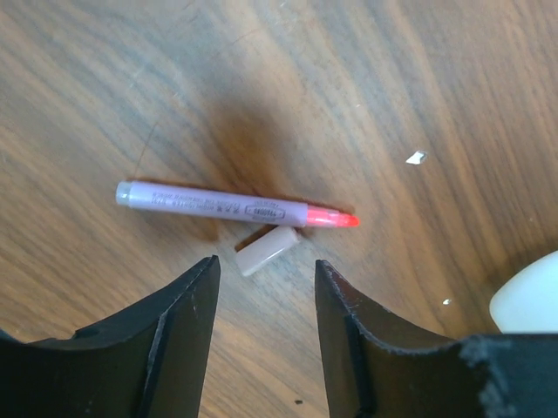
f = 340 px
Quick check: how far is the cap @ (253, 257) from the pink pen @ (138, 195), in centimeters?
5.8 cm

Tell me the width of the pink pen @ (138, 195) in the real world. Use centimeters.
1.1 cm

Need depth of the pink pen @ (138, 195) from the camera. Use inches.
5.5 in

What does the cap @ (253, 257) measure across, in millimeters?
12 mm

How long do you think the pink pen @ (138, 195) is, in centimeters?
10.5 cm

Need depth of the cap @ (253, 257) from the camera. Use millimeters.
163 mm

